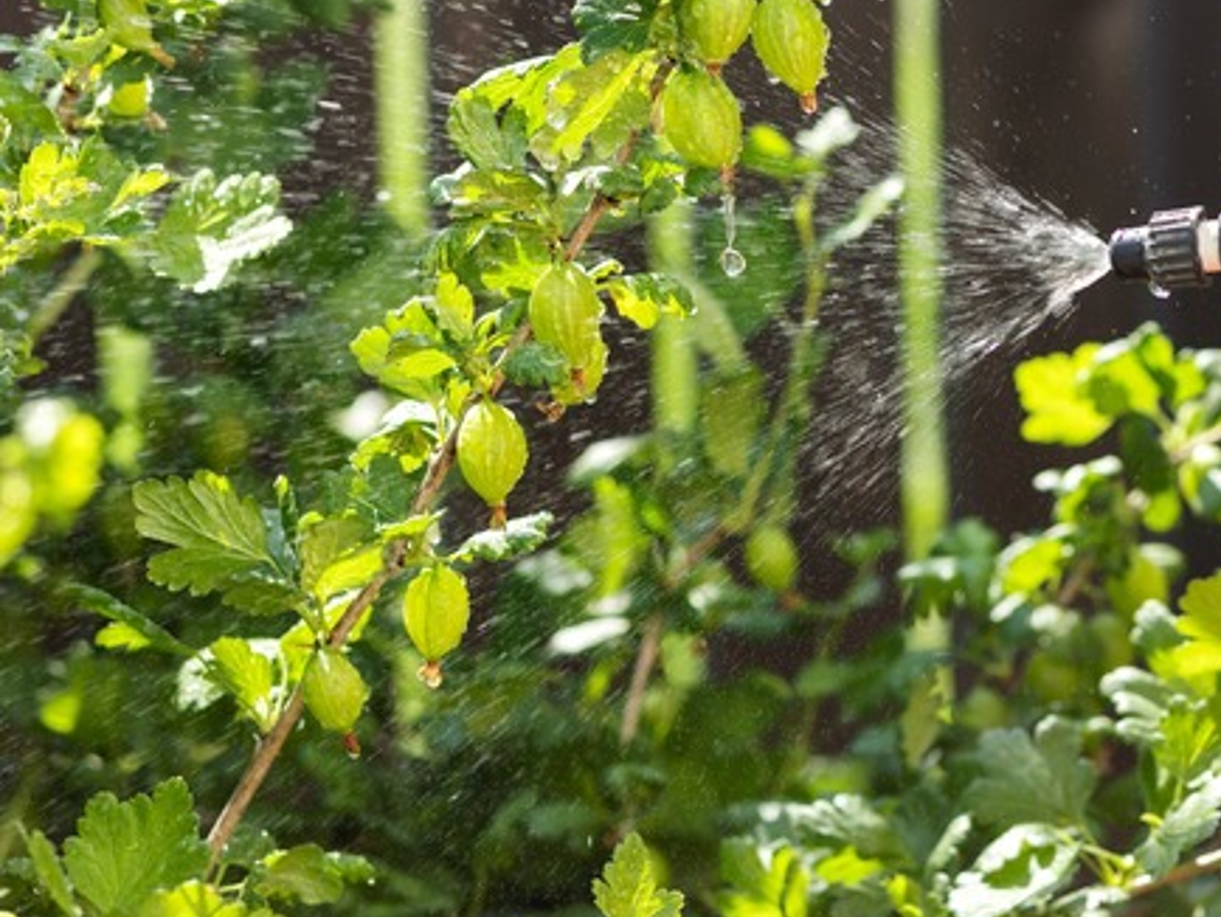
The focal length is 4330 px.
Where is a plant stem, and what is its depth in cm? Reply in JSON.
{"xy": [381, 575], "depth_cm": 94.3}
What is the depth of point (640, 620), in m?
1.206
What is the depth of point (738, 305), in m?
1.243
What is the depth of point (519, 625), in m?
1.173
